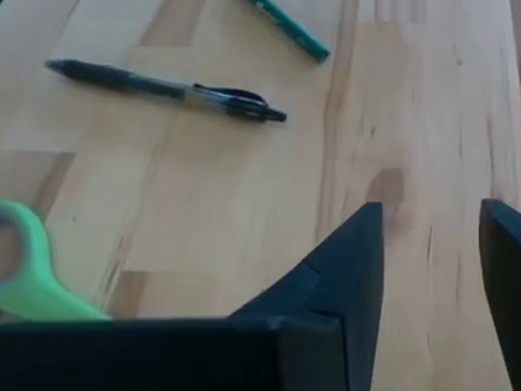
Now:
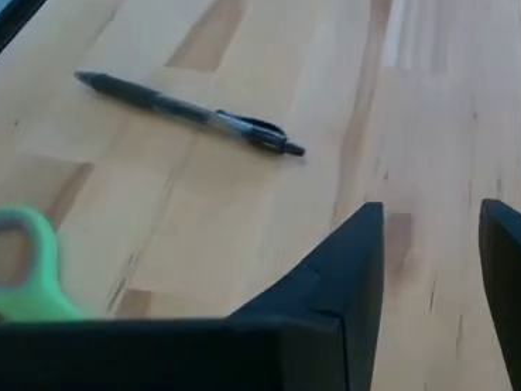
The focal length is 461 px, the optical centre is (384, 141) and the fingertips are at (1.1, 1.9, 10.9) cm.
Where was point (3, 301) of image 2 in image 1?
out of view
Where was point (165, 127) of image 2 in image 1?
[143, 107]
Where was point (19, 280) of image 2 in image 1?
[12, 273]
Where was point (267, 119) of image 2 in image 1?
[245, 87]
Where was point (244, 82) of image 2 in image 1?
[219, 53]
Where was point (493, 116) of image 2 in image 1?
[478, 61]
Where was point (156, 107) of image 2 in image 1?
[131, 89]
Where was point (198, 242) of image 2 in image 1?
[187, 218]
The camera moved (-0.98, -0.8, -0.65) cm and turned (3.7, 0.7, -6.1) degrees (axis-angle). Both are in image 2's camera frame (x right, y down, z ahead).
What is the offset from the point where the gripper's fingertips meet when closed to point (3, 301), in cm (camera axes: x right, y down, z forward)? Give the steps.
Match in image 1: out of view, so can't triangulate
Estimated depth: about 18.1 cm
Right of the camera: about -15.2 cm
Down from the camera: about 6.4 cm
From the fingertips = (right, down, depth) - fingertips = (-15.2, 6.4, 18.1) - (1.1, 1.9, 10.9) = (-16.3, 4.5, 7.2) cm
Between the fingers? no
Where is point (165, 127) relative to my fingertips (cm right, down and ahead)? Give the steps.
Match in image 1: (143, 107)
Lens distortion: small
Without the rotation = (143, 107) rotated by (-3.7, -0.7, 6.1) degrees = (140, 111)
Shift in x = 140 - 165 = -25 px
Pixels from centre = 140 - 384 = -244 px
Depth = (focal length * move right - pixels from centre * move ahead) / shift = (461 * (-0.98) - (-244) * (-0.65)) / (-25) = (-451.78 - 158.6) / (-25) = -610.38 / (-25) = 24.4 cm
Right of the camera = (x - centre x) * depth / focal length = (165 - 384) * 24.4 / 461 = -11.6 cm
Down from the camera = (y - centre y) * depth / focal length = (127 - 141) * 24.4 / 461 = -0.7 cm
From the fingertips = (right, down, depth) - fingertips = (-11.6, -0.7, 24.4) - (1.1, 1.9, 10.9) = (-12.7, -2.6, 13.5) cm
Between the fingers? no
